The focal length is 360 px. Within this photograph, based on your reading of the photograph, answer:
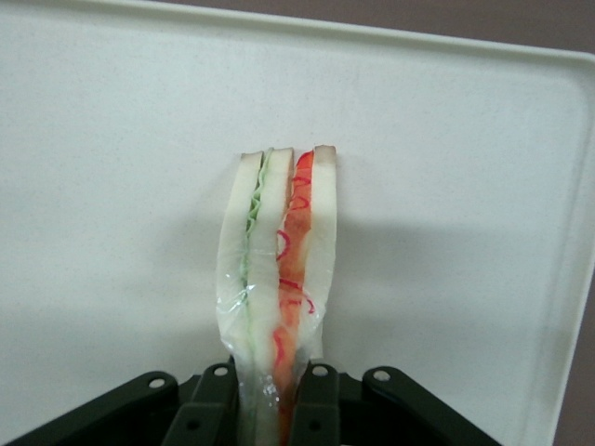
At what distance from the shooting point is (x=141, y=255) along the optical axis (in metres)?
0.190

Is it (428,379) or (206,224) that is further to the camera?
(428,379)

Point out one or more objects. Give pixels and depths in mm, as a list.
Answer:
- tray (112, 168): 181 mm
- sandwich (276, 268): 133 mm

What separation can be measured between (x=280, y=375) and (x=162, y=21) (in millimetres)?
167

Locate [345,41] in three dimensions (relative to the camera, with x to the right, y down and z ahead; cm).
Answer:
(2.2, -9.2, 17.7)

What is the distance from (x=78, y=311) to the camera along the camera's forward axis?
0.194 meters

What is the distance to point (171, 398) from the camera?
4.32 inches

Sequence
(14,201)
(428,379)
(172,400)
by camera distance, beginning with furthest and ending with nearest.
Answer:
1. (428,379)
2. (14,201)
3. (172,400)

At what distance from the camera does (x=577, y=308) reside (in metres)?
0.207

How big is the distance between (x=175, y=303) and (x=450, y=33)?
0.658 feet

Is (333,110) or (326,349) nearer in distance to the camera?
(333,110)

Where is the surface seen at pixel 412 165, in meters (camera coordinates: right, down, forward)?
(0.059, -0.033, 0.189)

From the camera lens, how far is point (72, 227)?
185 millimetres

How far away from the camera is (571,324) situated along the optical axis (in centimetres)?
21.0

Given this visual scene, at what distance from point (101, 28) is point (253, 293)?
146mm

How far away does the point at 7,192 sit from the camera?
18.0 centimetres

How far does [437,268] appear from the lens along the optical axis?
200 mm

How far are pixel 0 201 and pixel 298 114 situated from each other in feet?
0.514
